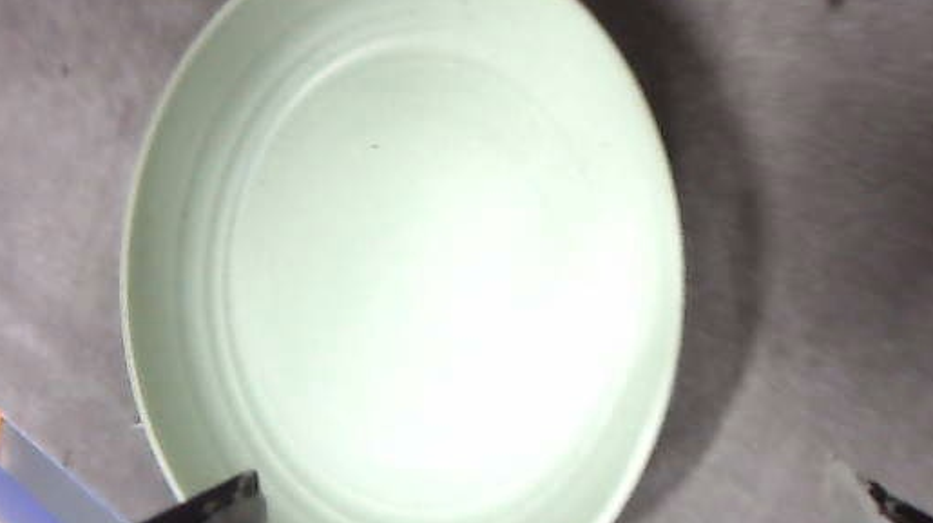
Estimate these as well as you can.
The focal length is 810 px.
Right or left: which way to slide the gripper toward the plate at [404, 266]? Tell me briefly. The answer is left.
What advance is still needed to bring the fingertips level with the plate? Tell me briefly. 12.2 centimetres forward.
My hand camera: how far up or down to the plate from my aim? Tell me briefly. Just 0.3 centimetres up.
